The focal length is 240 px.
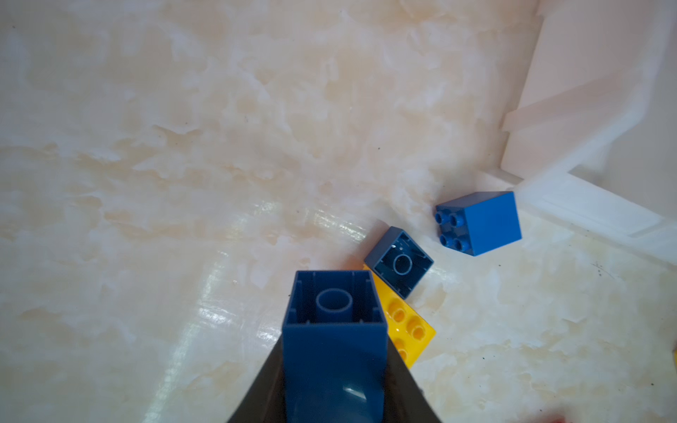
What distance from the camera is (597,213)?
16.3 cm

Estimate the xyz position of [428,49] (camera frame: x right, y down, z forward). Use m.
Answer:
(0.072, -0.110, 0.177)

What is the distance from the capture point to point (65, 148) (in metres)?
0.14

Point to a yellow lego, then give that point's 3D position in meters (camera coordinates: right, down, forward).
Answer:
(410,330), at (0.045, 0.068, 0.140)

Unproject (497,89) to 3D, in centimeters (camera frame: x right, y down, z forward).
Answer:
(13.0, -8.7, 18.8)

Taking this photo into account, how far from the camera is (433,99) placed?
17.9 centimetres

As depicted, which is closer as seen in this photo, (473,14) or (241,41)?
(241,41)

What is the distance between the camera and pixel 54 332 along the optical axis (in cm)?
14.4

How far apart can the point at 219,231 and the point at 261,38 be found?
123mm

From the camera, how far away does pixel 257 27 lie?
6.17 inches

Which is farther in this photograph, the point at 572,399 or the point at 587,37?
the point at 572,399

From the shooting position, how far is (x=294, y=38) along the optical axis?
0.16 m

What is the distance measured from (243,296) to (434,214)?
0.15 metres

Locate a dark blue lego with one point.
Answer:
(334, 322)

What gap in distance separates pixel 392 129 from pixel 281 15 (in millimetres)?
105

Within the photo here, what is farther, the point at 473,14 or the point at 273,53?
the point at 473,14

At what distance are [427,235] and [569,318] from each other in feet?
0.51

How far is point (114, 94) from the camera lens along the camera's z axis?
0.14 meters

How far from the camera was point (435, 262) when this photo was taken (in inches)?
7.32
